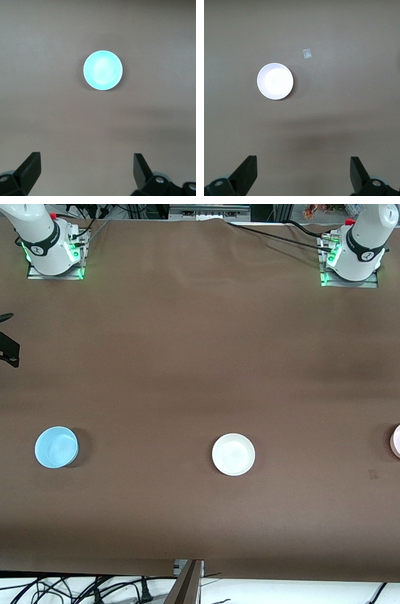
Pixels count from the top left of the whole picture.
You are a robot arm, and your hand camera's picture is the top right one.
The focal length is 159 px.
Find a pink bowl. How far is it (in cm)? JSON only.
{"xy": [275, 81], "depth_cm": 55.2}
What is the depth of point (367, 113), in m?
0.557
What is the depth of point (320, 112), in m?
0.562
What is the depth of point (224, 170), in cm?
60.5
